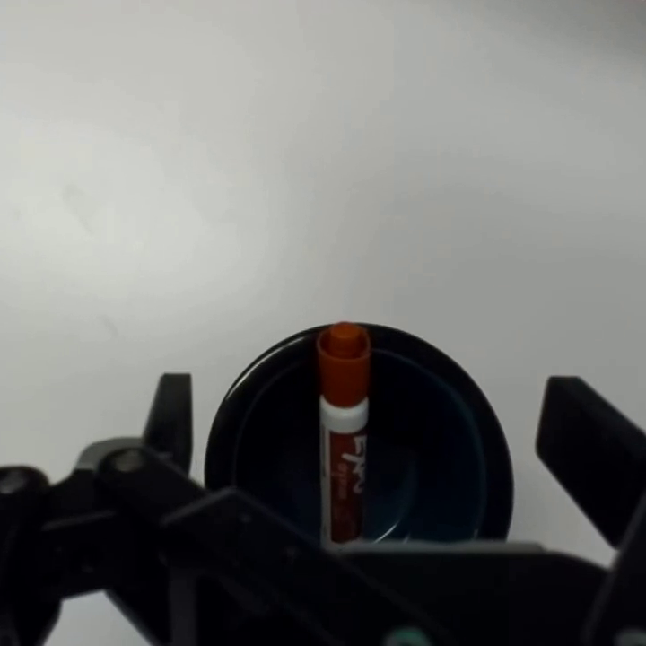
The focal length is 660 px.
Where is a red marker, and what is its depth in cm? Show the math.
Position in the image: (341, 344)
Edge pixels: (321, 434), (365, 434)
Size in the image = 365 - 321 = 44 px
Real size ≈ 1.6 cm
Depth = focal length * real size / size in the image = 660 * 1.6 / 44 = 24.0 cm
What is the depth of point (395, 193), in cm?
33.7
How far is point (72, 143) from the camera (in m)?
0.34
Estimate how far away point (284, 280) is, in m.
0.33
